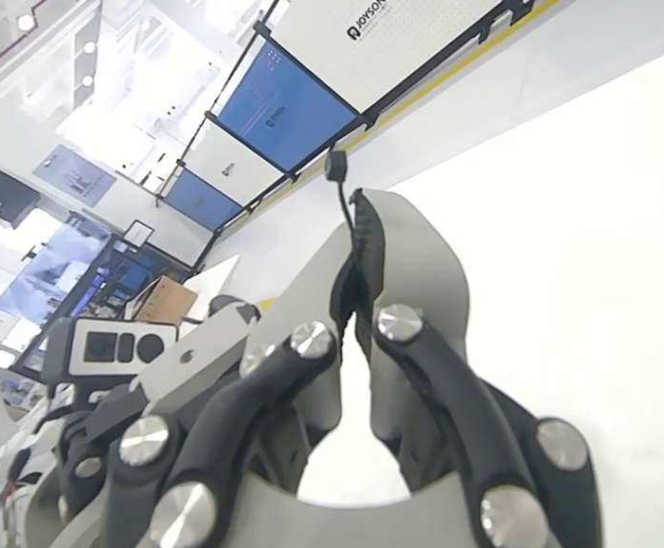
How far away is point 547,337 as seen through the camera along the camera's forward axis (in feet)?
1.010

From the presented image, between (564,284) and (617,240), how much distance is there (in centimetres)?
5.1

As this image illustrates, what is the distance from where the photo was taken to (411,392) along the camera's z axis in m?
0.085

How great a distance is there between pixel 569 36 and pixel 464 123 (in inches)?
20.20

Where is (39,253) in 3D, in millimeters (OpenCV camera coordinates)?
(-2629, -245, 4284)

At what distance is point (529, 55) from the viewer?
1497mm

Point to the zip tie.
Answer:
[336, 165]

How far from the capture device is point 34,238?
4.415m

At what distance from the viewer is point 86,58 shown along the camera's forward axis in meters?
5.113

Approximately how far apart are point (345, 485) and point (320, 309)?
14.54 inches

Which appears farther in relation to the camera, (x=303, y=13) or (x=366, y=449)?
(x=303, y=13)

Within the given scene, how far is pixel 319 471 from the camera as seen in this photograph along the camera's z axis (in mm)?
462

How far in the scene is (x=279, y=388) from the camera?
8.5 centimetres

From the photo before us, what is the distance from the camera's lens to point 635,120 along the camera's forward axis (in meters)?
0.319

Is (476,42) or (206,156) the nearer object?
(476,42)

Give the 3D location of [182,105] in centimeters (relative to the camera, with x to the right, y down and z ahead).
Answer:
(-188.6, -220.5, 547.7)

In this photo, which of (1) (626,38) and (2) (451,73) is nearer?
(1) (626,38)

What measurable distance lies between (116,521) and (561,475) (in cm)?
6.9
